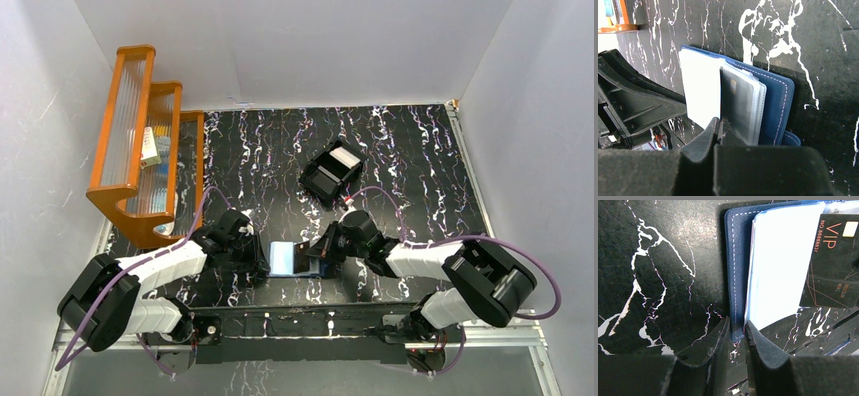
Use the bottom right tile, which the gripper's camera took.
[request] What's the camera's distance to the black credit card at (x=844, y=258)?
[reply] 144 mm.
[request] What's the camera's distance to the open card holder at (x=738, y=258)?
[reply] 118 mm.
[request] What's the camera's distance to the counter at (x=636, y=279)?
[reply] 101 mm.
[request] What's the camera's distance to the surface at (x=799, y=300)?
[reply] 165 mm.
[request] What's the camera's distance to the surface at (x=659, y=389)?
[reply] 33 mm.
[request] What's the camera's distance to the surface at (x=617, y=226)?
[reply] 86 mm.
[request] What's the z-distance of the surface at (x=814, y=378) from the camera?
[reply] 30 mm.
